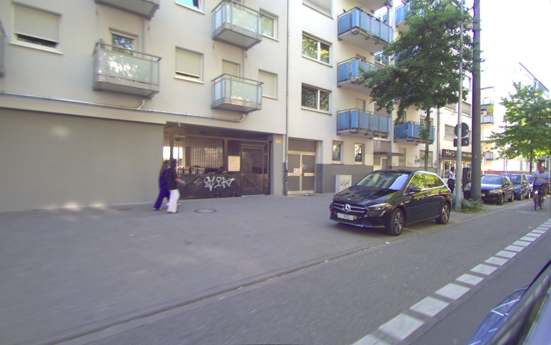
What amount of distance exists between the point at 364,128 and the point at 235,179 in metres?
9.57

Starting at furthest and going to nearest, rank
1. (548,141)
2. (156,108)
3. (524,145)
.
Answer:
(524,145) > (548,141) > (156,108)

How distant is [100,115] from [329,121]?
37.9 ft

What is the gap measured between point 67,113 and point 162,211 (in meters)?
4.18

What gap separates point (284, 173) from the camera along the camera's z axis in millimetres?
14495

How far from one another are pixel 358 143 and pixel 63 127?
50.6 feet

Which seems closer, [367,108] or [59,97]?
[59,97]

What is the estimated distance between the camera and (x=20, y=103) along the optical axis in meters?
8.21

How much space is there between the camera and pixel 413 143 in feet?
74.3

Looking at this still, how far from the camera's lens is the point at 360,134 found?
1830cm

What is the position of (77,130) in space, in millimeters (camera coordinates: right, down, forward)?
(-6310, -1191, 9235)

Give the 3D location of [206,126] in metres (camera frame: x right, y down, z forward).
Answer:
(-2.90, -1.79, 12.56)

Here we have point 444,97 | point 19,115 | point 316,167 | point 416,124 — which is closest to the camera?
point 19,115

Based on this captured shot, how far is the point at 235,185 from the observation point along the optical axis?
13015 mm

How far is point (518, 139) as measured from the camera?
2722cm

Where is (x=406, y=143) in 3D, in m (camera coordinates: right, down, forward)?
(10.29, -1.88, 21.84)

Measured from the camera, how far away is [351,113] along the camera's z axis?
53.3 ft

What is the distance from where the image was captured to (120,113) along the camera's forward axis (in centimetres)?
979

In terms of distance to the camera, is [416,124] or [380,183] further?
[416,124]

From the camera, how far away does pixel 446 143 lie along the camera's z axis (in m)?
26.4

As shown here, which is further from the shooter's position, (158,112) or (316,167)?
(316,167)

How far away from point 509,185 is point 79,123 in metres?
19.1

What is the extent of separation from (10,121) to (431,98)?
14745 millimetres
